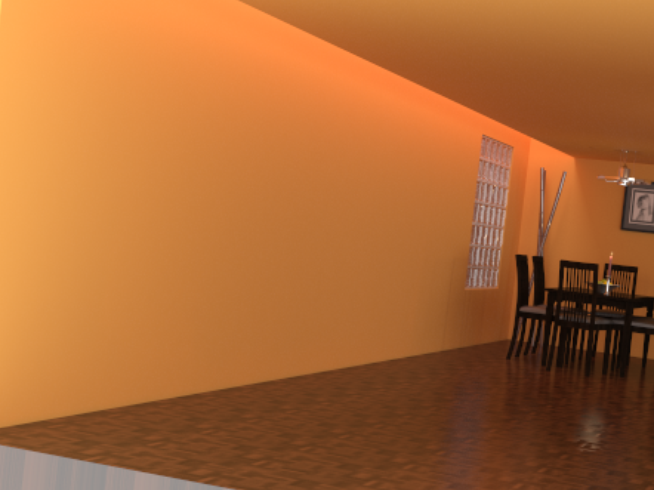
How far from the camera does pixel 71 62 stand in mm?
4972

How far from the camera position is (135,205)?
217 inches

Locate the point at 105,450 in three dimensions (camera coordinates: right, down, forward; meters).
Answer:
(-0.76, 0.71, 4.59)

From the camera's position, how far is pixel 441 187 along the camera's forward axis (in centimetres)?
954

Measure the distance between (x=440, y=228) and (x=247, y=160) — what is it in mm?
3382

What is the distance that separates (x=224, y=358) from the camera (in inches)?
255

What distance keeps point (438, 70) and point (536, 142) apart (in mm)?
5405

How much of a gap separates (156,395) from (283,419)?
60 cm

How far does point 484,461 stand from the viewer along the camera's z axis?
520 cm

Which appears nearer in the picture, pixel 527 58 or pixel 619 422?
pixel 527 58

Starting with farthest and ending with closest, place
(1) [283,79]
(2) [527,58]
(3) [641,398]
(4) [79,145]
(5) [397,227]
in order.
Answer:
(5) [397,227] → (3) [641,398] → (1) [283,79] → (2) [527,58] → (4) [79,145]

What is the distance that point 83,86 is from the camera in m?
5.06

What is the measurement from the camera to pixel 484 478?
4815mm

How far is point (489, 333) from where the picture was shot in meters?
11.3

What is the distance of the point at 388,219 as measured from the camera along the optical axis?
8.53 meters

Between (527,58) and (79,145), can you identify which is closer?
(79,145)

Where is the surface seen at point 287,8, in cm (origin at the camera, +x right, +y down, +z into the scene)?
(-16, -96, 530)

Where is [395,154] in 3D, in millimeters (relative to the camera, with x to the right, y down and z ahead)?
(449, -587, 8523)

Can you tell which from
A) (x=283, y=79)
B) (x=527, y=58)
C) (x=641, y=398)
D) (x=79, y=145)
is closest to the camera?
(x=79, y=145)

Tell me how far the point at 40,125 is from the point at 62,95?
0.56 ft

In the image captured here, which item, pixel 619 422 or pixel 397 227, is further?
pixel 397 227

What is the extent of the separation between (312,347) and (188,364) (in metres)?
1.52

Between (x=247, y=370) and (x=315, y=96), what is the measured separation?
61.2 inches
